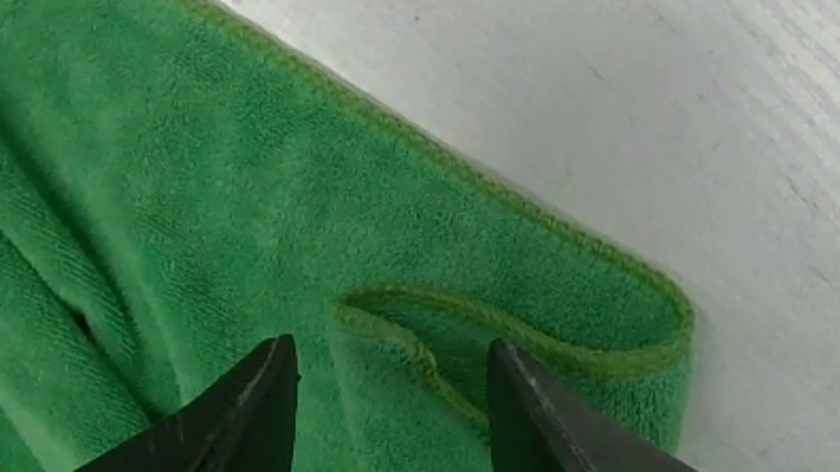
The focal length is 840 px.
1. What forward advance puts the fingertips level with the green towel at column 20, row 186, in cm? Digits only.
6.4
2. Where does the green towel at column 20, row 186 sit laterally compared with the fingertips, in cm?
left by 9.2
